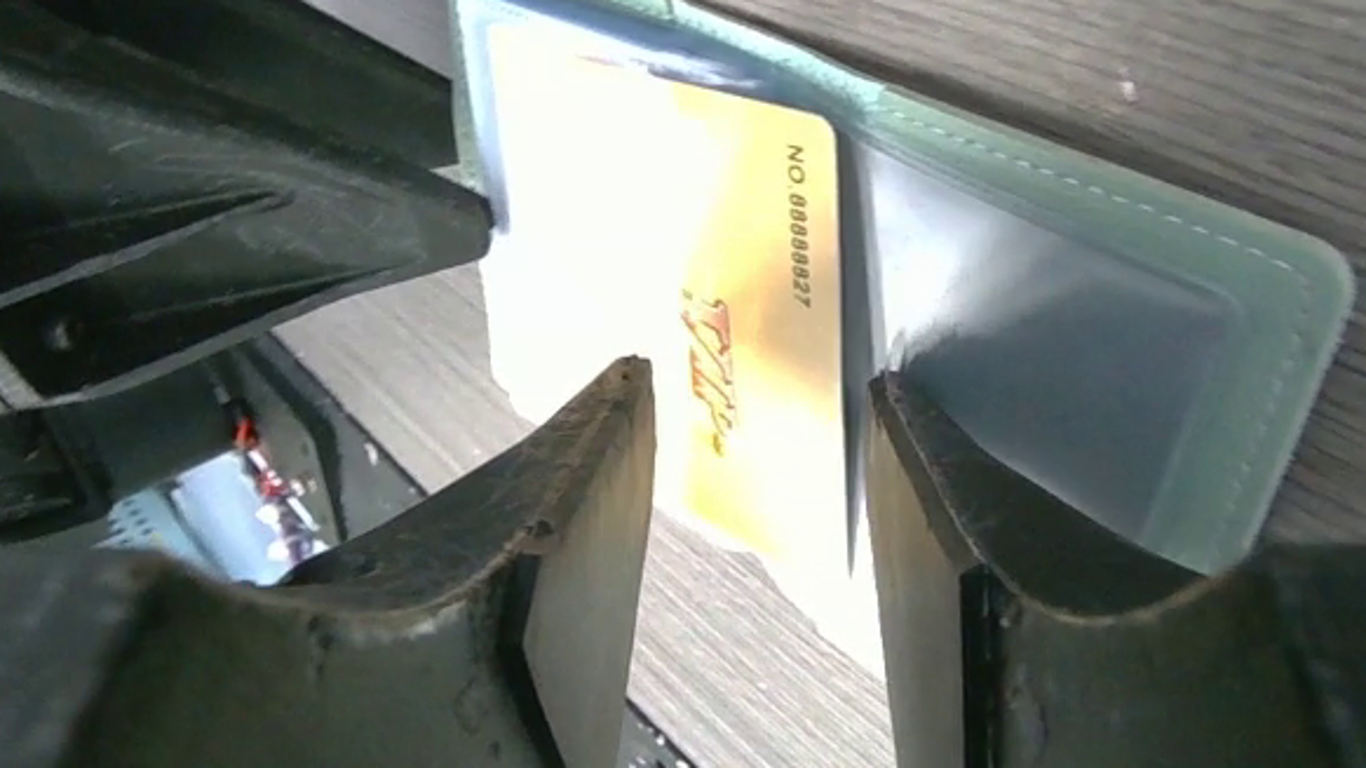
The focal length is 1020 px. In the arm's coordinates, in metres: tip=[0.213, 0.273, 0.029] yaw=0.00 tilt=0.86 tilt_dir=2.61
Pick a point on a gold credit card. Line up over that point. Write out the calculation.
Gold credit card: pixel (752, 292)
Where the gripper would land: (795, 367)
Gap right in the picture ≈ -0.009 m
Gap up in the picture ≈ 0.009 m
Picture right, in the arm's axes = (cos(yaw), sin(yaw)) = (cos(0.00), sin(0.00)) = (1.000, 0.000)
Picture up, in the arm's axes = (-sin(yaw), cos(yaw)) = (0.000, 1.000)
Move = gap right × picture right + gap up × picture up = -0.009 × (1.000, 0.000) + 0.009 × (0.000, 1.000) = (-0.009, 0.009) m
New position = tip + move = (0.213, 0.273) + (-0.009, 0.009) = (0.204, 0.282) m
Length of the move = √((-0.009)² + 0.009²) = 0.013 m
Already lined up (within 0.02 m)? 0.013 < 0.02, so yes
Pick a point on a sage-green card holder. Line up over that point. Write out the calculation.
Sage-green card holder: pixel (1282, 292)
Where the gripper would land: (795, 367)
Gap right in the picture ≈ 0.062 m
Gap up in the picture ≈ 0.033 m
Picture right, in the arm's axes = (cos(yaw), sin(yaw)) = (cos(0.00), sin(0.00)) = (1.000, 0.000)
Picture up, in the arm's axes = (-sin(yaw), cos(yaw)) = (0.000, 1.000)
Move = gap right × picture right + gap up × picture up = 0.062 × (1.000, 0.000) + 0.033 × (0.000, 1.000) = (0.062, 0.033) m
New position = tip + move = (0.213, 0.273) + (0.062, 0.033) = (0.275, 0.306) m
Length of the move = √(0.062² + 0.033²) = 0.070 m
Already lined up (within 0.02 m)? 0.070 ≥ 0.02, so no
